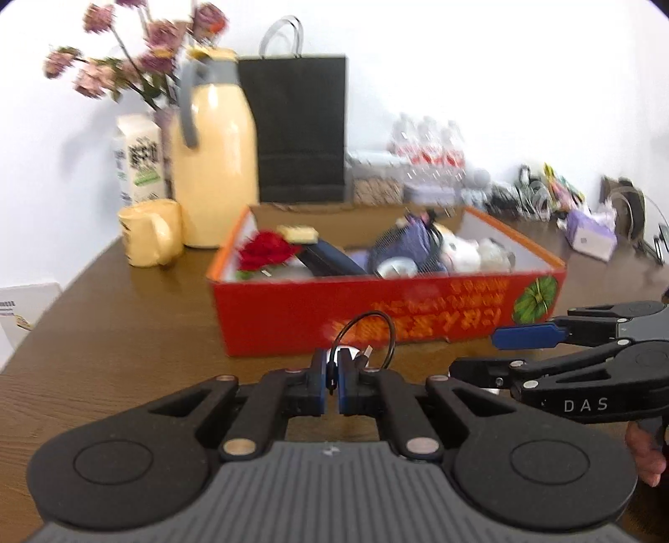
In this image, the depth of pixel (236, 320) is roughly 0.223 meters.
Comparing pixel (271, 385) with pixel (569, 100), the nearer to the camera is pixel (271, 385).
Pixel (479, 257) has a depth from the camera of 0.314 meters.
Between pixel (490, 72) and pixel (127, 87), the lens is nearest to pixel (127, 87).
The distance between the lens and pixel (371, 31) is 0.547 meters.
